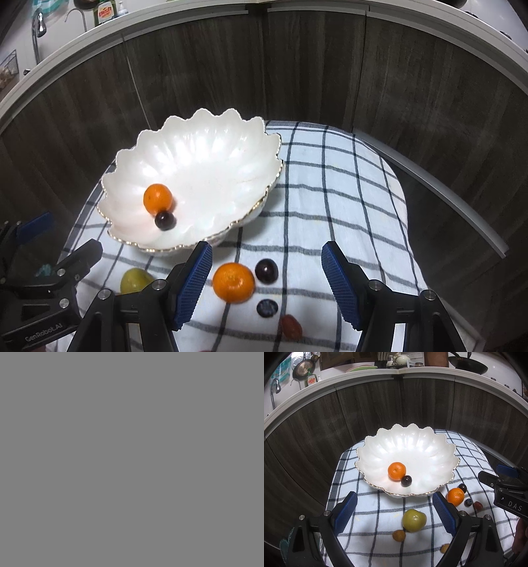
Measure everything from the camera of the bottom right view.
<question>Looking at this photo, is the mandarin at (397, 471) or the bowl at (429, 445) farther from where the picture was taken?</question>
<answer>the bowl</answer>
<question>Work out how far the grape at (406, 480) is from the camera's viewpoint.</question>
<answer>about 9.4 inches</answer>
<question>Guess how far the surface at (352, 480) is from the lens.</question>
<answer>about 11.1 inches</answer>
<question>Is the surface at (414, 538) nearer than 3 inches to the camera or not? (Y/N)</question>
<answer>N</answer>
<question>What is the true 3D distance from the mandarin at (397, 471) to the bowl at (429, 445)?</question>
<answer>about 6.8 inches</answer>
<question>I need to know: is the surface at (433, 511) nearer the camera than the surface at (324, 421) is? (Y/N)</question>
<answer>Y</answer>
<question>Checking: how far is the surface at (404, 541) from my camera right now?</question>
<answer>about 6.4 inches</answer>
